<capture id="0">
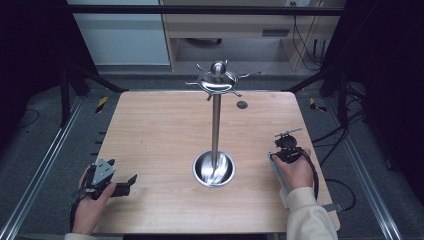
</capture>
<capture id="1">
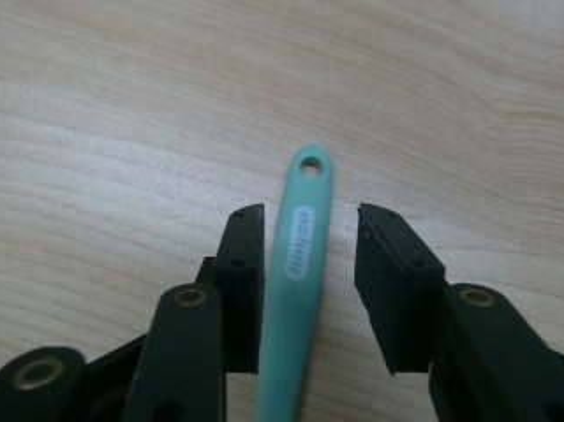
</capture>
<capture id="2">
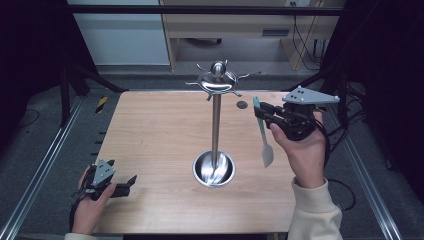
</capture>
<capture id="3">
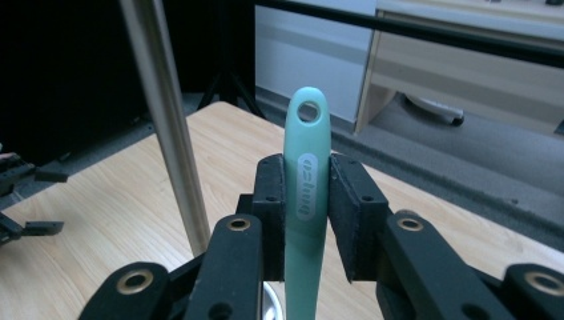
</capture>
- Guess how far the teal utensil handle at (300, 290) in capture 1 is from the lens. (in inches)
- 5.0 inches, roughly.
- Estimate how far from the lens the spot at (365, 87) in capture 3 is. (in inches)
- Estimated at 60.7 inches.
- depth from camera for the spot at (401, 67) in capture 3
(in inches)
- Maybe 54.3 inches.
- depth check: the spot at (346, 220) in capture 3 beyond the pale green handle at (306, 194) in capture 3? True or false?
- false
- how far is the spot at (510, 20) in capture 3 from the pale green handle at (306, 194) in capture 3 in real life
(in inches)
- ~51.7 inches
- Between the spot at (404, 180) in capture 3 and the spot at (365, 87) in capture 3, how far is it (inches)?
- Best guess: 20.7 inches.
